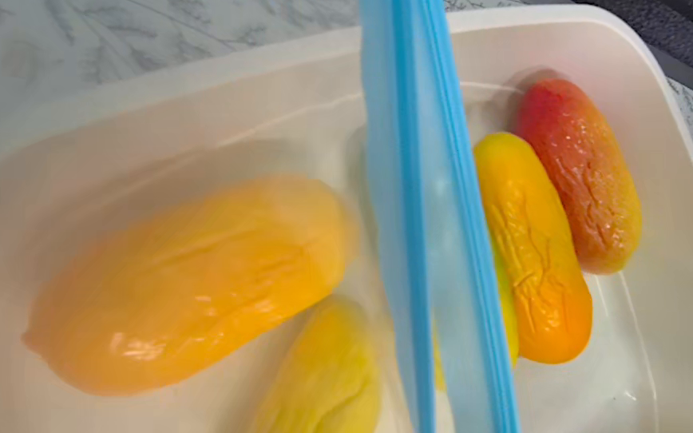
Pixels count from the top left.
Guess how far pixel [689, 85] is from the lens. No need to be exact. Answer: About 47 cm from the camera.
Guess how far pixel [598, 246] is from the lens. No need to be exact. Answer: About 28 cm from the camera.
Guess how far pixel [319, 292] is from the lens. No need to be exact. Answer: About 21 cm from the camera.
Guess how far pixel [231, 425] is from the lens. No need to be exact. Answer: About 23 cm from the camera.
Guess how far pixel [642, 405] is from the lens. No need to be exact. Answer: About 33 cm from the camera.
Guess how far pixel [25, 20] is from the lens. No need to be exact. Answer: About 23 cm from the camera.
